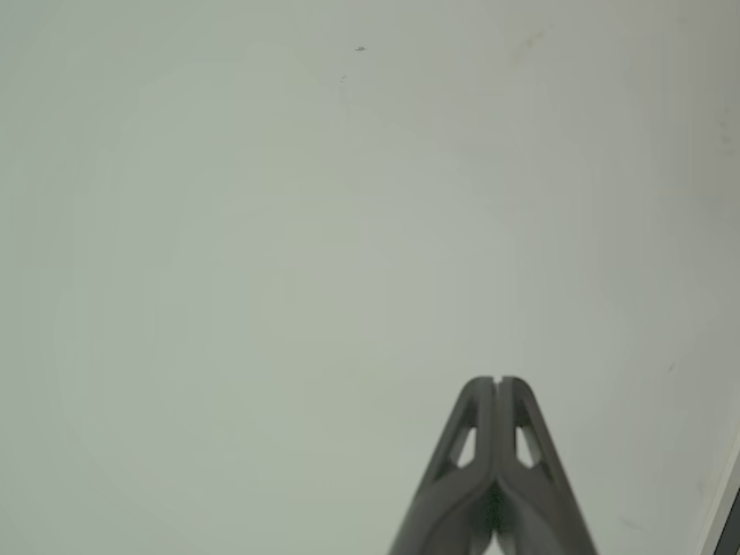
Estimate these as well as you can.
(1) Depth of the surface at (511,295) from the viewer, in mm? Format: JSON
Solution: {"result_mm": 663}
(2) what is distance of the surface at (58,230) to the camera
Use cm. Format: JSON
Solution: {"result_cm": 70.9}
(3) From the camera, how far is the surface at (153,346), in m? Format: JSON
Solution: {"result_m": 0.750}
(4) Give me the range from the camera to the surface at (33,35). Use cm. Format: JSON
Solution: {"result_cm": 63.8}
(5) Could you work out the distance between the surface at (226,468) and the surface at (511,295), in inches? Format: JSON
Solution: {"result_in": 18.2}
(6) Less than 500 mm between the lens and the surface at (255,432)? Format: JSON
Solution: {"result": false}
